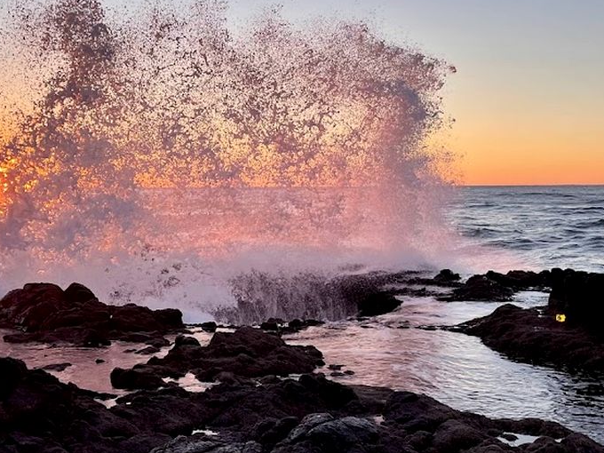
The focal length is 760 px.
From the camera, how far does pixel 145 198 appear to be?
22348 millimetres

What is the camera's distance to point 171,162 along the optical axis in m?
23.0

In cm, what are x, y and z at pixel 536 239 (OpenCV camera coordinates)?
(1351, 77, 4464)

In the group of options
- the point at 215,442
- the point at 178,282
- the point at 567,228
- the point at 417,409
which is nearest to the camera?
the point at 215,442

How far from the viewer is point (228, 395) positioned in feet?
31.4

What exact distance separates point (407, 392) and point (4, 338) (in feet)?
27.5

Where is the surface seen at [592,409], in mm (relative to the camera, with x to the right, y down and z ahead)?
(3883, 2456, 10266)

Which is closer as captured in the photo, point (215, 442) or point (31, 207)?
point (215, 442)

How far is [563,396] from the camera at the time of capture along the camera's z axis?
10926mm

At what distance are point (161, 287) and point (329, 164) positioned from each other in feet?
31.8

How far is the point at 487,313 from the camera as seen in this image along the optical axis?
18.5 meters

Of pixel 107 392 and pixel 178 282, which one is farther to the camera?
pixel 178 282

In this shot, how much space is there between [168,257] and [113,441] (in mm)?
13228

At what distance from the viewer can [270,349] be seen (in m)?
12.5

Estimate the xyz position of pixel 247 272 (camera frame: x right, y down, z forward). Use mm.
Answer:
(-1564, 1311, 21694)

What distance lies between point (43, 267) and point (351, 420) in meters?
15.1

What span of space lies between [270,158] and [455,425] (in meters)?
18.2

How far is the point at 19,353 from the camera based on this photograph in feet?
43.0

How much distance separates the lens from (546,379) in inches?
471

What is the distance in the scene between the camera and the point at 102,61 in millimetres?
22297

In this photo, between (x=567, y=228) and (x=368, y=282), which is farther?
(x=567, y=228)

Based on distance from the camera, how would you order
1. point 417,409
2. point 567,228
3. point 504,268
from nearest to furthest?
point 417,409 < point 504,268 < point 567,228

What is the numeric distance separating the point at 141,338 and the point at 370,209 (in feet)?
55.4
